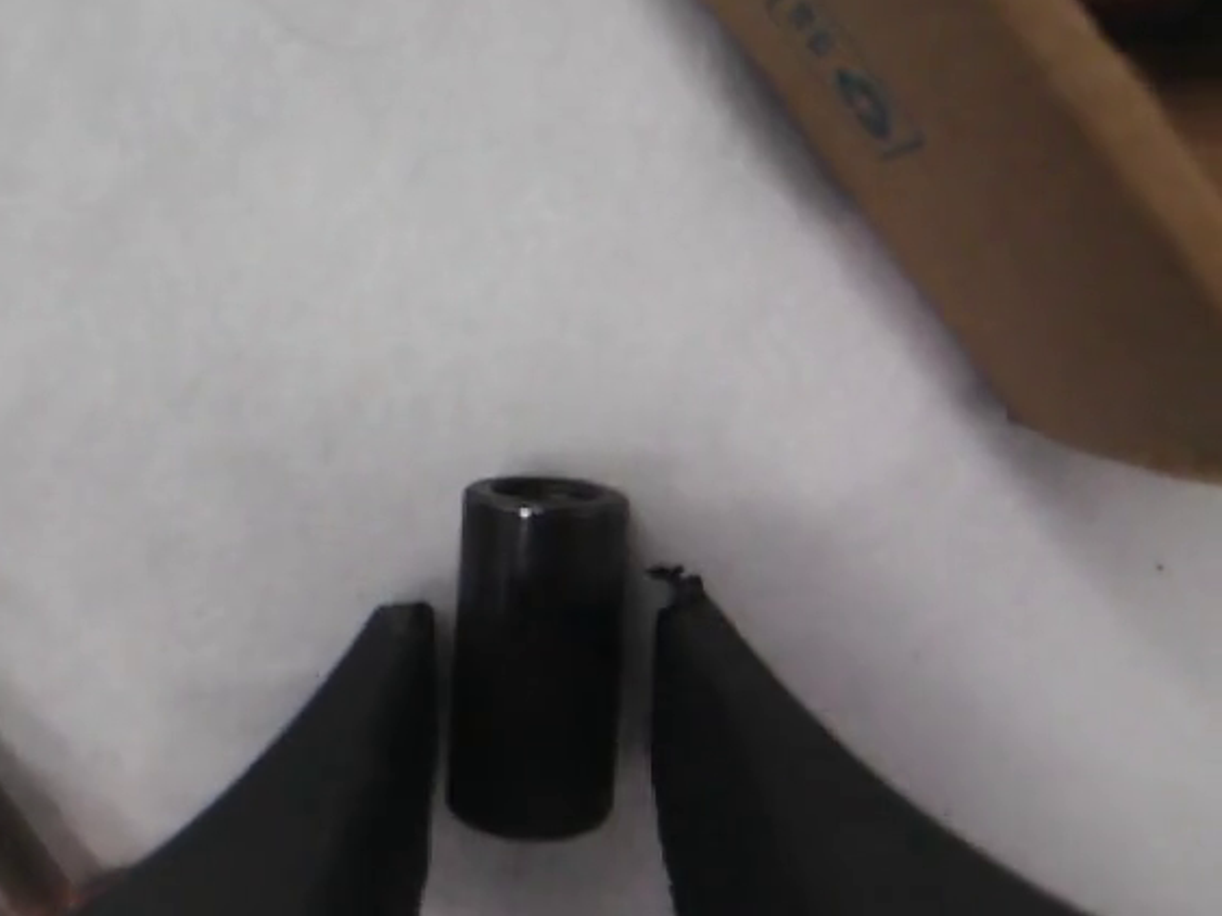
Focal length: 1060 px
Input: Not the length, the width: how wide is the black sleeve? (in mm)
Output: 19 millimetres
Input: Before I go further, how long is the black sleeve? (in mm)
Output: 37 millimetres
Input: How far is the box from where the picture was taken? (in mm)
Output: 101 millimetres
